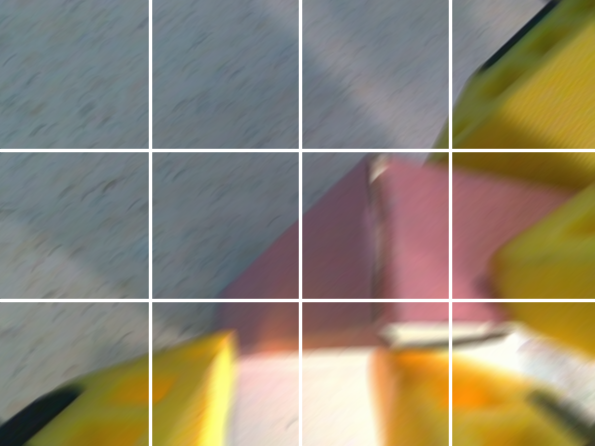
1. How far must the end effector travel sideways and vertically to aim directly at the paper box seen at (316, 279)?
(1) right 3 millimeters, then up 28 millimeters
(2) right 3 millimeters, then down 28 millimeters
1
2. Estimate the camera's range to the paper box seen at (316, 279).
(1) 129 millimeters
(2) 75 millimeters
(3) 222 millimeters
2
